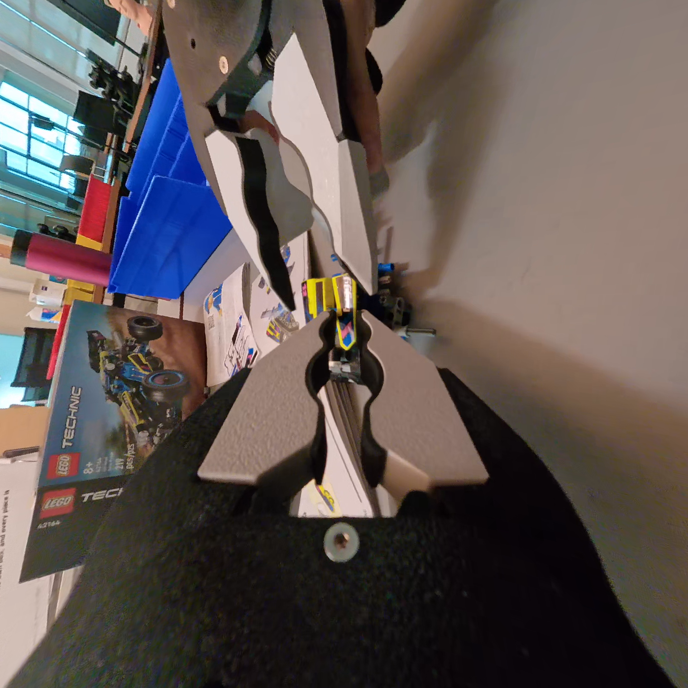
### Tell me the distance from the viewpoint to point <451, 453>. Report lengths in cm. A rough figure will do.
7 centimetres.

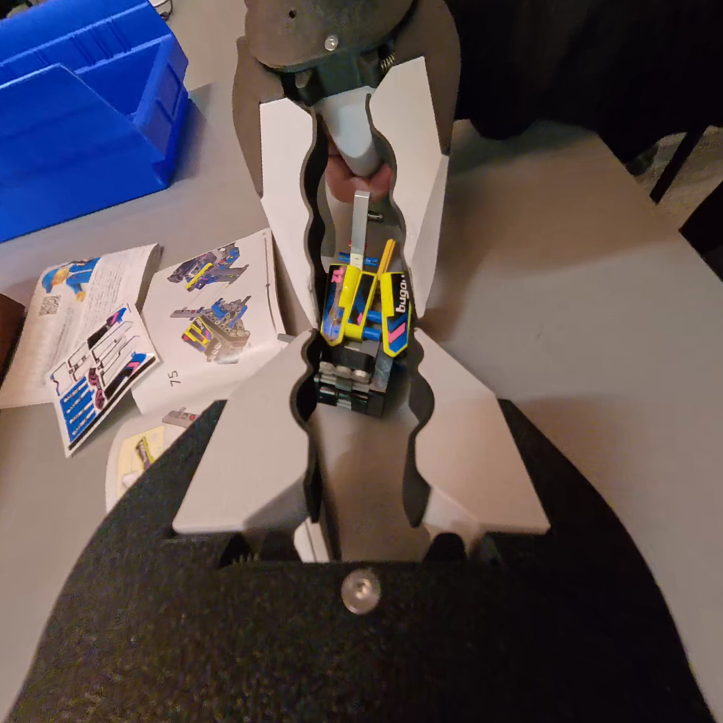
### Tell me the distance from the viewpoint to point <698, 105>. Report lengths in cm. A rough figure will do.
22 centimetres.

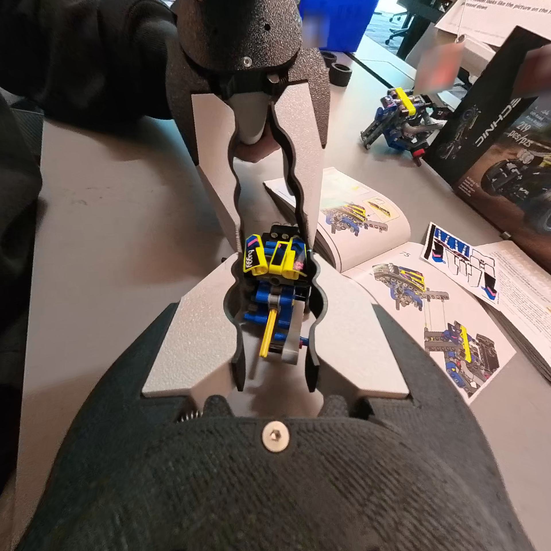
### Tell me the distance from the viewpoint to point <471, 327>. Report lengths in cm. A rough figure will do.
20 centimetres.

